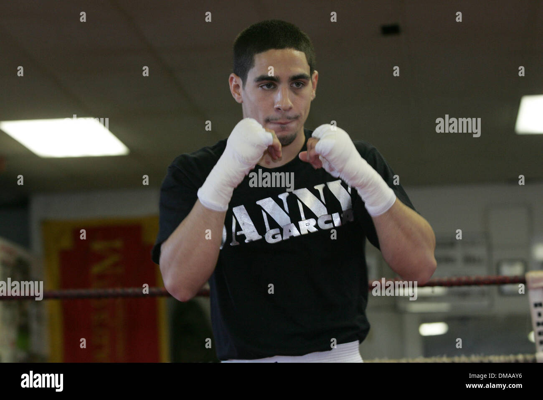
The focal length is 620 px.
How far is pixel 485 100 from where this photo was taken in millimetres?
3934

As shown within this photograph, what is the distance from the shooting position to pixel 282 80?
1.30 meters

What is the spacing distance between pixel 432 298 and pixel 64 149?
3.29m

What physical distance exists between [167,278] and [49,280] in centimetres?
460

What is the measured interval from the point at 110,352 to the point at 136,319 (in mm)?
346

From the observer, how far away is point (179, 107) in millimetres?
3988

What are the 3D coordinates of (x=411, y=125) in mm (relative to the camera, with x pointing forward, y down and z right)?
(4355, -523, 986)

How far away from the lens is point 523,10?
2943mm

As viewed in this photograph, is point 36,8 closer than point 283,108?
No

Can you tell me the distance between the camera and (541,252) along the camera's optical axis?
5.38 metres

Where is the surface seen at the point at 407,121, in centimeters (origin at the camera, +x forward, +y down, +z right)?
(429, -54, 94)

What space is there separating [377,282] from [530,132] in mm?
3294

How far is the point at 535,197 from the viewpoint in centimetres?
561

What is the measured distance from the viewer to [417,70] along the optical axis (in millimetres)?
3541

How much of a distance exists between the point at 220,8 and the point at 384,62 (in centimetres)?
101

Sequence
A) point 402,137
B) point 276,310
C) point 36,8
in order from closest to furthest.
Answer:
point 276,310, point 36,8, point 402,137

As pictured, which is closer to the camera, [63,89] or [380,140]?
[63,89]

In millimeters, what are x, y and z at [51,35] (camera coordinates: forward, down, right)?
(3129, -831, -1115)

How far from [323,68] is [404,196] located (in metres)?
2.29

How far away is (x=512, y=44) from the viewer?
10.7 feet

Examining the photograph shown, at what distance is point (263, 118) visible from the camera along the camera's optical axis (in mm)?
1319

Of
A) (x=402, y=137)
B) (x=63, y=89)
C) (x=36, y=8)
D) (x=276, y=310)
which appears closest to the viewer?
(x=276, y=310)

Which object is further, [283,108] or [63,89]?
[63,89]
